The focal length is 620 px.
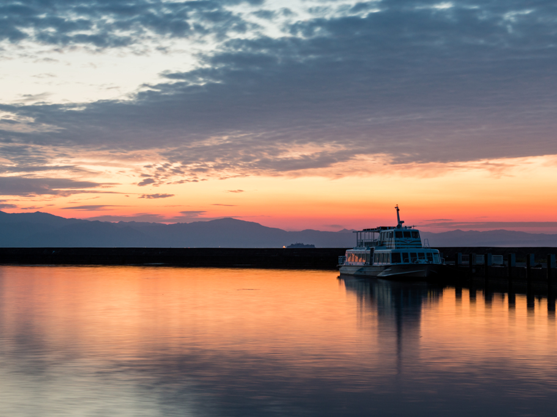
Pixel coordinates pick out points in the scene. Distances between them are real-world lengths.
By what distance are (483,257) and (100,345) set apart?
51.9 meters

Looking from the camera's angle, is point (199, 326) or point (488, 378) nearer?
point (488, 378)

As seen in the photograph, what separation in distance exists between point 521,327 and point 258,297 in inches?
843

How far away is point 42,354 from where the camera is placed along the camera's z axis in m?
21.8

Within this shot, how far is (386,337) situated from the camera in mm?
26093

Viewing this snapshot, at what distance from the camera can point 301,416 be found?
13.3 meters

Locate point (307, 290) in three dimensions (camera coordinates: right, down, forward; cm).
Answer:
(253, 709, 5339)

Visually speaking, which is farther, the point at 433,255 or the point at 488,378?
the point at 433,255

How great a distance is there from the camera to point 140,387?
53.6 feet

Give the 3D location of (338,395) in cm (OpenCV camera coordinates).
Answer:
(150, 468, 1546)

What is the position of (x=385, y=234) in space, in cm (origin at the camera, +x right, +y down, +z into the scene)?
(1138, 281, 6582)

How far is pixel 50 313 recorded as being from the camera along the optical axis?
35785 millimetres

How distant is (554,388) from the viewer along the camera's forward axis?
16245 millimetres

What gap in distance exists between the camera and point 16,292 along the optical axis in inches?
1982

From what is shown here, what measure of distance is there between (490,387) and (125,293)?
38.0 meters

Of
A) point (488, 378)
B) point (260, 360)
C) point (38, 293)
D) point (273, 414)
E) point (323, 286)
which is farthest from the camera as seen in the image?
point (323, 286)

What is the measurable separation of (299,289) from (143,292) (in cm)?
1334

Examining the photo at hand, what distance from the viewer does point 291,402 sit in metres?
14.7

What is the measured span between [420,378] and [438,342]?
7298mm

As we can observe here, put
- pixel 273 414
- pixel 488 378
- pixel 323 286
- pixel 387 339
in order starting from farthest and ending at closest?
pixel 323 286, pixel 387 339, pixel 488 378, pixel 273 414

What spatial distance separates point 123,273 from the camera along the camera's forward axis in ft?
260

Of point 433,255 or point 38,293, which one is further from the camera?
point 433,255

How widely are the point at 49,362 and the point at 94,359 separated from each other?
4.63 ft
